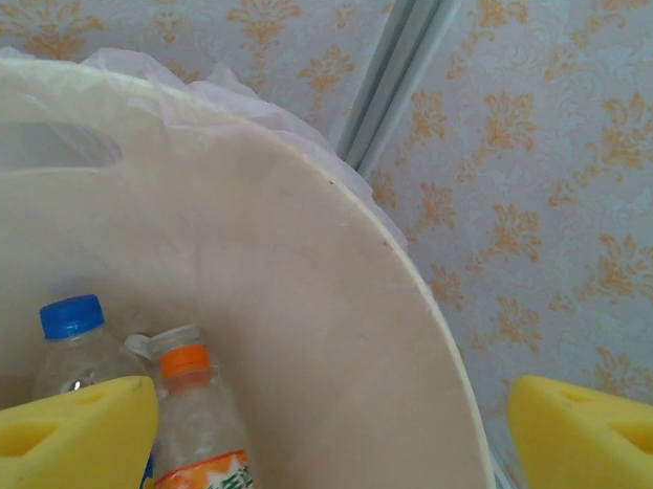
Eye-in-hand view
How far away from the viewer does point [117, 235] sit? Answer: The camera is 22.2 centimetres from point [117, 235].
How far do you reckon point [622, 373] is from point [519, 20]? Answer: That's roughly 26.8 centimetres.
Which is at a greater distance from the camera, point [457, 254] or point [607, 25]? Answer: The more distant is point [457, 254].
